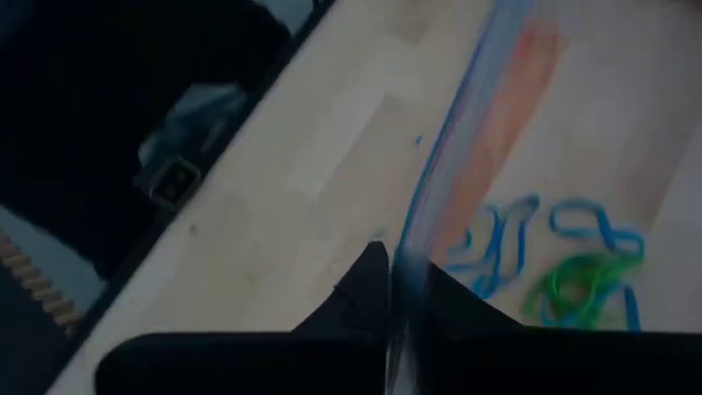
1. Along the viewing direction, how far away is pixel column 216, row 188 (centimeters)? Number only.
37.0
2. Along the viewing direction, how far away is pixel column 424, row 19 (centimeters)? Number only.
39.2
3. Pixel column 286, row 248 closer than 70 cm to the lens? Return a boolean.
true
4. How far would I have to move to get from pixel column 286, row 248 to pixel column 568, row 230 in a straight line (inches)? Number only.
9.7
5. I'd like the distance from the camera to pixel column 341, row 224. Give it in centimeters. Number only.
33.4
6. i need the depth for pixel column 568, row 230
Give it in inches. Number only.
11.7
